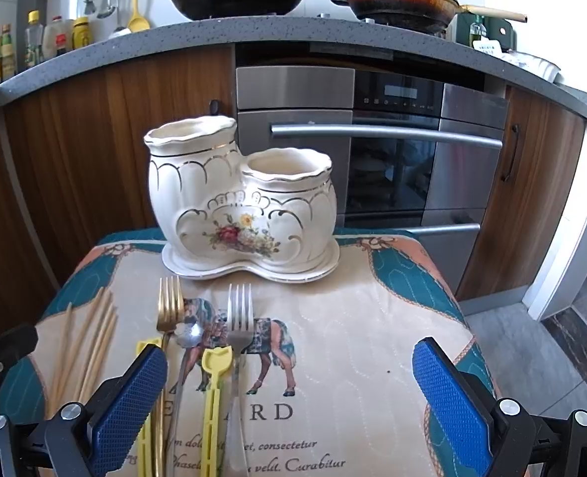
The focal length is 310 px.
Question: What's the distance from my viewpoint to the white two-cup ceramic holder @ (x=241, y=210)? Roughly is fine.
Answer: 10 in.

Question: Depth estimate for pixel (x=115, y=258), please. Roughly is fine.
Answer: 13 in.

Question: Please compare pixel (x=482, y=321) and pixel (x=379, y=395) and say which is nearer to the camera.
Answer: Pixel (x=379, y=395).

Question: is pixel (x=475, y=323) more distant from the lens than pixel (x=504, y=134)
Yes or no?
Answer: Yes.

